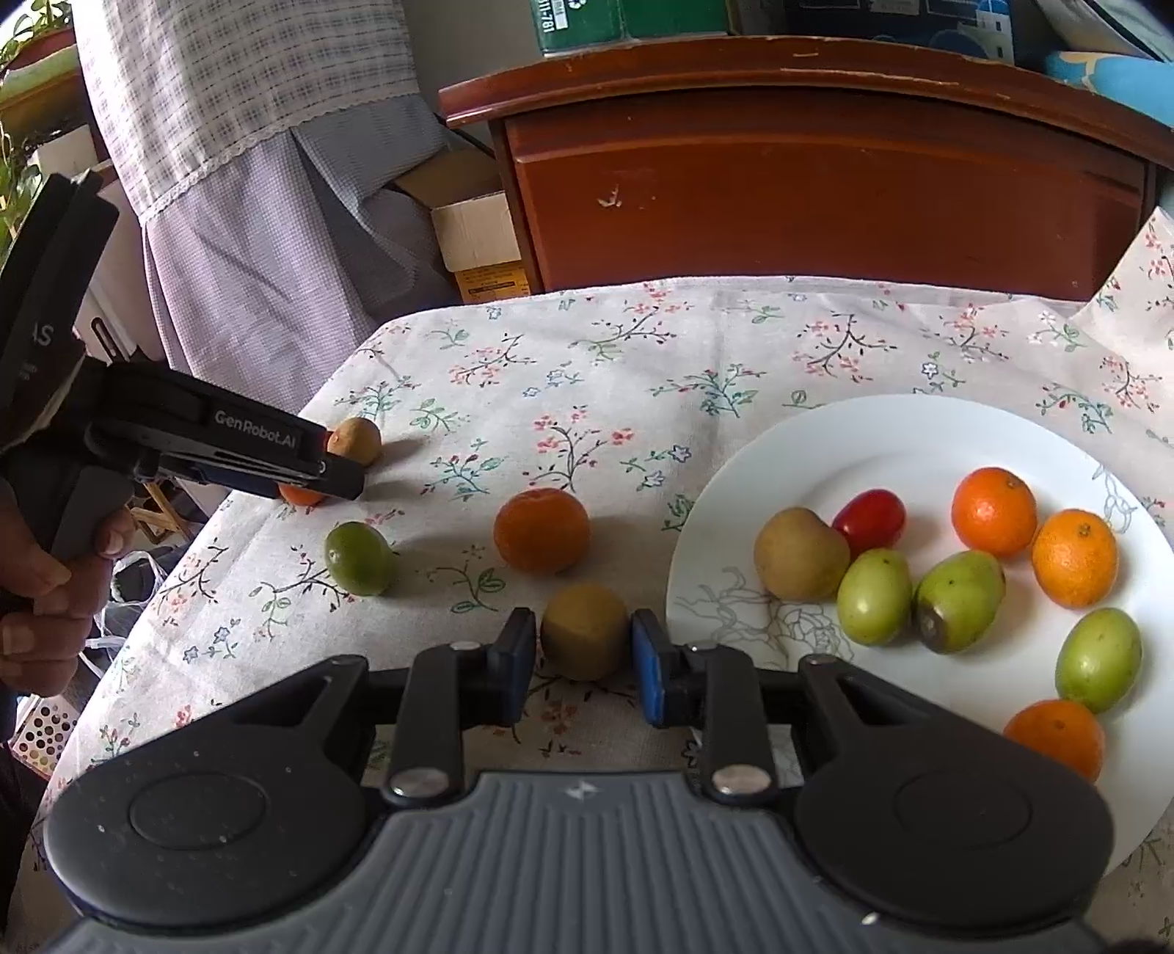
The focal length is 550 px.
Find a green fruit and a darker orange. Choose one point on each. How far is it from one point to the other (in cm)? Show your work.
Green fruit: pixel (358, 558), depth ≈ 19.3 cm
Darker orange: pixel (541, 530), depth ≈ 18.3 cm
Offset in the image plane ≈ 7.1 cm
Depth offset = 19.3 − 18.3 = 1.0 cm
Total distance = √(offset in the image plane² + depth offset²) = √(7.1² + 1.0²) = 7.2 cm
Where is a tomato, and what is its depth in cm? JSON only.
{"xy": [872, 514], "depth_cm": 15.9}
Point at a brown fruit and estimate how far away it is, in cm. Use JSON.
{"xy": [800, 552], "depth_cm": 14.9}
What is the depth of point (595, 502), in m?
0.22
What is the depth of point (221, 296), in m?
0.46
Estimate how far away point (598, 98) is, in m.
0.25
